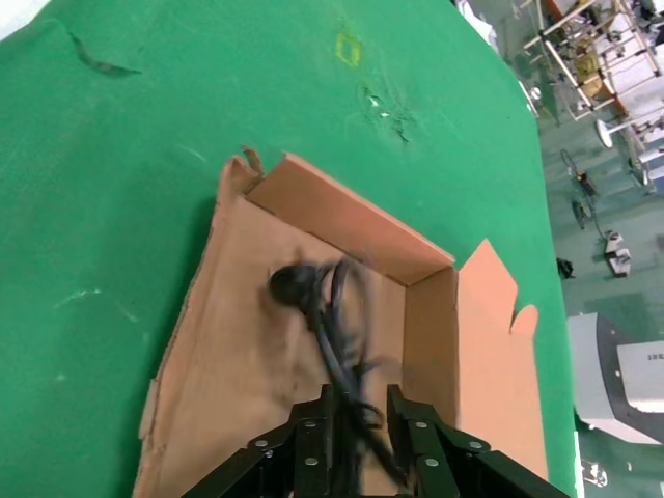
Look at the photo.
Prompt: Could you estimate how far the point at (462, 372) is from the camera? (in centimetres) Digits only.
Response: 31.1

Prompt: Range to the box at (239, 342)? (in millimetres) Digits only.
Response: 254

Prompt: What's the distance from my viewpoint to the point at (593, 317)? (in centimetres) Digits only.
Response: 200.5

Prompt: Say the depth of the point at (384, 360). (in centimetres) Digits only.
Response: 32.9

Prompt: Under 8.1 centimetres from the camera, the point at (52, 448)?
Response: No.

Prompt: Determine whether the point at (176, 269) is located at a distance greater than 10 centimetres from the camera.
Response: Yes.

